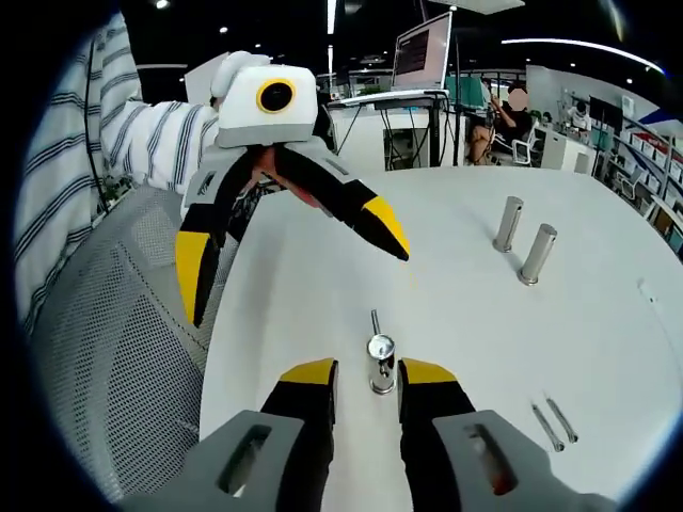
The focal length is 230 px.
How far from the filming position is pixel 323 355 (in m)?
0.16

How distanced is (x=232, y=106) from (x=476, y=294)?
0.25 meters

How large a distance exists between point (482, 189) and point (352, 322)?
34.1cm

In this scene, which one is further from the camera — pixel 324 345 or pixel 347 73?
pixel 347 73

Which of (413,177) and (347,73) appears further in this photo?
(347,73)

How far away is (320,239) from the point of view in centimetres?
27.8

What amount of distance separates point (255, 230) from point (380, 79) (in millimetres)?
5380

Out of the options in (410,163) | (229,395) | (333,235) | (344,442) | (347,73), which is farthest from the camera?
(347,73)

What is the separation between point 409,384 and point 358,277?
0.14 metres

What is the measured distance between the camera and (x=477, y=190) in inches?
13.76

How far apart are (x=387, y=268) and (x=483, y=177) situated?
0.34 m

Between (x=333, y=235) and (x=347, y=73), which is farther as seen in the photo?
(x=347, y=73)

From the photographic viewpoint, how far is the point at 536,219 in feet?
0.89

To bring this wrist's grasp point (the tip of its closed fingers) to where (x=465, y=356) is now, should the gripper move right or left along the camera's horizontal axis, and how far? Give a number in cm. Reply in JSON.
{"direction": "right", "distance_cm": 7.9}

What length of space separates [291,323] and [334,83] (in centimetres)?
539.7

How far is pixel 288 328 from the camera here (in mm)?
184

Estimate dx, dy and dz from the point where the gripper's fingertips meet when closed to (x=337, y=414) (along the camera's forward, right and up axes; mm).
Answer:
(0, -16, -40)

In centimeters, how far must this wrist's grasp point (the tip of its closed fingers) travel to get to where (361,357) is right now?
3.4

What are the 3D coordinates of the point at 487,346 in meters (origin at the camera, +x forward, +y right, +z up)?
(0.147, 0.103, -0.067)

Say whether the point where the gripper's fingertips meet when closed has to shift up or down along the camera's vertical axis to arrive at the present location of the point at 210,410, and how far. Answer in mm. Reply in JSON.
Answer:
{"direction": "down", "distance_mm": 57}

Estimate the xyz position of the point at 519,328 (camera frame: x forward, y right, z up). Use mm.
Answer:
(151, 141, -57)

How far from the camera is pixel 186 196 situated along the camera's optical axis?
106 millimetres

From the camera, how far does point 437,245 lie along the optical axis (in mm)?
245

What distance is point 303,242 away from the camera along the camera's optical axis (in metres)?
0.28

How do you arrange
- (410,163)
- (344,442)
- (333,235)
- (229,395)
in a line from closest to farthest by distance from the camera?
(344,442) → (229,395) → (333,235) → (410,163)

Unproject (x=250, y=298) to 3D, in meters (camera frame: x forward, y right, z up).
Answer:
(0.215, -0.109, -0.038)

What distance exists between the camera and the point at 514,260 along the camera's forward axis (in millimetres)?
211
